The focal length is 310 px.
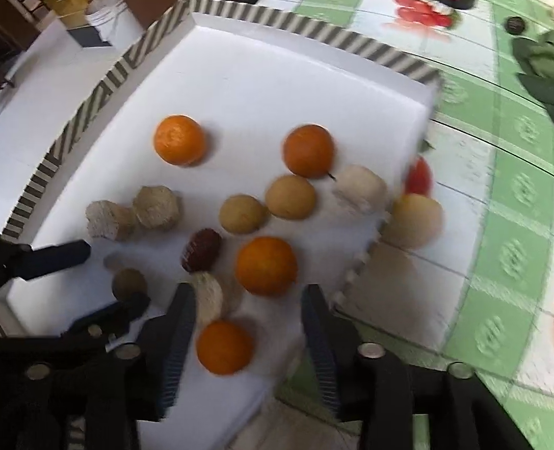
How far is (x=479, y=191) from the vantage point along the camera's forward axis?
169mm

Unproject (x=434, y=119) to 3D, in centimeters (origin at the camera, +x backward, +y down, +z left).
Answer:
(-18.9, -7.1, -11.1)

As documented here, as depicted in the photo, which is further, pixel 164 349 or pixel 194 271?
pixel 194 271

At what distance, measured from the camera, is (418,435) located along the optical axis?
13.5 centimetres

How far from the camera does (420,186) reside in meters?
0.178

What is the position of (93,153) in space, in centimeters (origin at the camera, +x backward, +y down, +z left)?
(-22.0, -5.8, 14.9)

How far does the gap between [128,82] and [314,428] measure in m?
0.281

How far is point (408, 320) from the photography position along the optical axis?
0.519ft

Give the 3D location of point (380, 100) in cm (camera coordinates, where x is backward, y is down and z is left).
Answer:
(-19.6, -8.5, -7.3)

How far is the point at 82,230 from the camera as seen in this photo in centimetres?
20.3

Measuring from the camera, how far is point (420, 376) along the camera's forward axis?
0.072 metres

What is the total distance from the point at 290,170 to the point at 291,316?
0.087 m

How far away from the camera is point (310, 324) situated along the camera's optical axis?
0.104m

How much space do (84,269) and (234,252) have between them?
11.6cm

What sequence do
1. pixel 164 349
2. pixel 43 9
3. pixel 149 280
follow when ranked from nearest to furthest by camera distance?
pixel 164 349 < pixel 149 280 < pixel 43 9

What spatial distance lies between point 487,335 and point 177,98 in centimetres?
26.9

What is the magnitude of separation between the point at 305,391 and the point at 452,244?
11.8 cm

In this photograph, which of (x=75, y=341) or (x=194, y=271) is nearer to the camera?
(x=75, y=341)

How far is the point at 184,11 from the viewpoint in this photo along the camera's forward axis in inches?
8.69

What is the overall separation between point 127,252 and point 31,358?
0.352ft

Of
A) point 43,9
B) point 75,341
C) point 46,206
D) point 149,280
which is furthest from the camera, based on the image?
point 43,9

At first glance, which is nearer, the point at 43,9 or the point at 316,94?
the point at 316,94

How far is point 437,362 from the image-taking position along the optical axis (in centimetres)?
14.7
